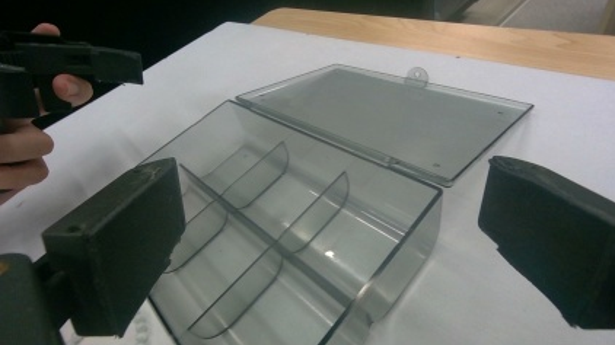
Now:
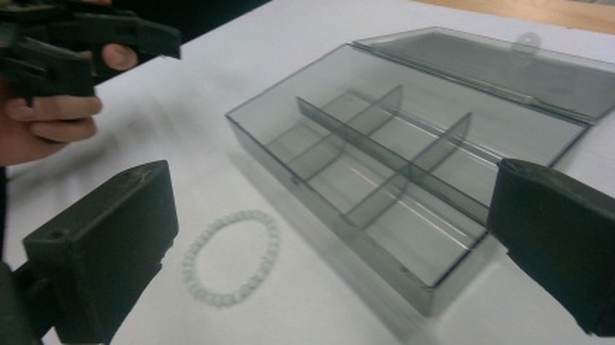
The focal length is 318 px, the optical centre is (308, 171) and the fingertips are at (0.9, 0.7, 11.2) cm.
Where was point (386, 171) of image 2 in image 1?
[264, 244]
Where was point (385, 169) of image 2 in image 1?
[262, 243]
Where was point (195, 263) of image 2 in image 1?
out of view
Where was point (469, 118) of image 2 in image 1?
[346, 177]
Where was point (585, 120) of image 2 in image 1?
[438, 182]
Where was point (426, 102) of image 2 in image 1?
[312, 156]
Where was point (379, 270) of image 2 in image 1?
out of view
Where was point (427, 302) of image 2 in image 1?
out of view
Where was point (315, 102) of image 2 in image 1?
[205, 164]
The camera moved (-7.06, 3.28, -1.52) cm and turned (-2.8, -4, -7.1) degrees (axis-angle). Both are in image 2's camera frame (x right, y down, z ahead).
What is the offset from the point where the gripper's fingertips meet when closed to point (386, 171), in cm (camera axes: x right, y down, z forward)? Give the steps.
Match in image 1: (264, 244)
Lens distortion: small
With the camera's turn undone = (264, 244) rotated by (2.8, 4, 7.1) degrees = (279, 223)
Parallax in x = 279 - 386 = -107 px
Pixels from centre = 279 - 308 = -29 px
Depth = (focal length · move right - pixels from centre · move ahead) / parallax = (318 · (-7.06) - (-29) · (-1.52)) / (-107) = (-2245.08 - 44.08) / (-107) = -2289.16 / (-107) = 21.4 cm
Right of the camera = (x - centre x) · depth / focal length = (386 - 308) · 21.4 / 318 = 5.2 cm
Down from the camera = (y - centre y) · depth / focal length = (171 - 171) · 21.4 / 318 = 0.0 cm
From the fingertips = (right, down, depth) - fingertips = (5.2, 0.0, 21.4) - (0.9, 0.7, 11.2) = (4.3, -0.7, 10.2) cm
Is that point where the fingertips would close? no
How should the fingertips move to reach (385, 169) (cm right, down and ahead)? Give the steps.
Match in image 1: (262, 243)
Lens distortion: small
With the camera's turn undone = (262, 243) rotated by (2.8, 4, 7.1) degrees = (277, 222)
Parallax in x = 277 - 385 = -108 px
Pixels from centre = 277 - 308 = -31 px
Depth = (focal length · move right - pixels from centre · move ahead) / parallax = (318 · (-7.06) - (-31) · (-1.52)) / (-108) = (-2245.08 - 47.12) / (-108) = -2292.2 / (-108) = 21.2 cm
Right of the camera = (x - centre x) · depth / focal length = (385 - 308) · 21.2 / 318 = 5.1 cm
Down from the camera = (y - centre y) · depth / focal length = (169 - 171) · 21.2 / 318 = -0.1 cm
From the fingertips = (right, down, depth) - fingertips = (5.1, -0.1, 21.2) - (0.9, 0.7, 11.2) = (4.2, -0.8, 10.0) cm
Is that point where the fingertips would close? no
